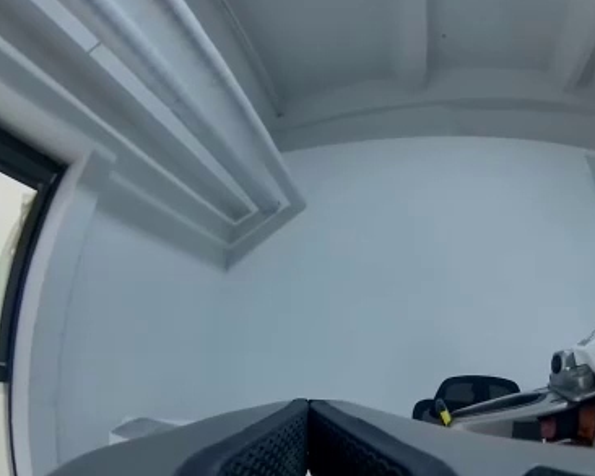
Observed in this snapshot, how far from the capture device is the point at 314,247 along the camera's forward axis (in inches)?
56.65

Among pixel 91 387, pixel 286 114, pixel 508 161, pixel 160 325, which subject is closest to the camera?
pixel 91 387

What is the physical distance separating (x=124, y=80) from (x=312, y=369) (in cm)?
155.2

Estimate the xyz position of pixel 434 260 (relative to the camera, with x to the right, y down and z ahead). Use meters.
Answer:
(0.702, 0.100, 1.149)

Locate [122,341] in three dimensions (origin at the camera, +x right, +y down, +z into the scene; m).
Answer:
(-0.767, 0.424, 0.875)

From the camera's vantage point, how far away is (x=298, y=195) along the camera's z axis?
150.1cm

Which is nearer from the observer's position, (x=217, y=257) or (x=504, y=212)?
(x=504, y=212)

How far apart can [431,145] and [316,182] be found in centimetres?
80.3

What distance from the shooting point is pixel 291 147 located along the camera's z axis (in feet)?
6.381

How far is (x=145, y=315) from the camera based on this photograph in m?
1.011

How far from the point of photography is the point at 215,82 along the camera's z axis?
809 mm

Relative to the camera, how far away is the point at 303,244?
4.847ft

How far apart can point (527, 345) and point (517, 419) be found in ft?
3.867

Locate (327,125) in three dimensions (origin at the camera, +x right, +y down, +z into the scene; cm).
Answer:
(23.8, -92.3, 196.0)

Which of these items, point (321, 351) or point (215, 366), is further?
point (215, 366)

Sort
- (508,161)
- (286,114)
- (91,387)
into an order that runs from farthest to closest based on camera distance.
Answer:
1. (286,114)
2. (508,161)
3. (91,387)

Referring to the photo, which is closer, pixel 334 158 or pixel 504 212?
pixel 504 212

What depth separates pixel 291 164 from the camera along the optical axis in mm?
1811

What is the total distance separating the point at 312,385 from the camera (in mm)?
1101

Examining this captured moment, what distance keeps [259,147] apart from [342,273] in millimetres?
768

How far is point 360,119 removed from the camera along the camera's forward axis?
187.6 cm

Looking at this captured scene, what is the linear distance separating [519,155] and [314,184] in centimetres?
135.9

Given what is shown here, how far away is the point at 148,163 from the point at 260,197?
674 mm
